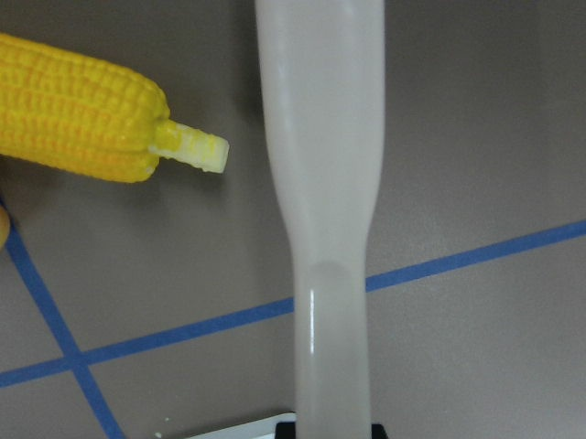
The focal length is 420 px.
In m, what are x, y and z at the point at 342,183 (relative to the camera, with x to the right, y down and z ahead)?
(0.015, -0.011, 0.130)

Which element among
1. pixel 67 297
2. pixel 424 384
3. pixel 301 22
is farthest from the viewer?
pixel 424 384

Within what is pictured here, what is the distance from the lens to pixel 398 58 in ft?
0.70

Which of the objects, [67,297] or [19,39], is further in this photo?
[67,297]

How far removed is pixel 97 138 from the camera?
0.17 m

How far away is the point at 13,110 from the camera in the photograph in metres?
0.17

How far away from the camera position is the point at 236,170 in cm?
22.6

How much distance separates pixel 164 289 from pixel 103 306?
37 millimetres

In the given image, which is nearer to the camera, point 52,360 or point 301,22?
point 301,22

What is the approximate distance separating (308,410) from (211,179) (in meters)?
0.14

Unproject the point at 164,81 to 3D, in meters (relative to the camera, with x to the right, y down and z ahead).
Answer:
(-0.064, -0.067, 0.207)

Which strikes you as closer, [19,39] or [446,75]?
[19,39]

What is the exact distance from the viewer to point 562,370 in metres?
0.29

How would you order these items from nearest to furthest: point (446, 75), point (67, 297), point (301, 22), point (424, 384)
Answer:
point (301, 22), point (446, 75), point (67, 297), point (424, 384)

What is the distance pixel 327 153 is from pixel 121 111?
93mm

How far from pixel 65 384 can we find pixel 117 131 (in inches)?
7.07

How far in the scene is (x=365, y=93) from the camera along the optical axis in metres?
0.13

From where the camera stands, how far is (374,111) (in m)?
0.13

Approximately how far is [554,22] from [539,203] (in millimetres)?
98

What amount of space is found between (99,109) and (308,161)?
96 mm

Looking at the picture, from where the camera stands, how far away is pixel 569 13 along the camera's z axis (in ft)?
0.70

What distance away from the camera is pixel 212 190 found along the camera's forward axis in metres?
0.23

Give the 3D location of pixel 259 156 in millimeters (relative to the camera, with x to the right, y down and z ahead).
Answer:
(-18, -33, 224)
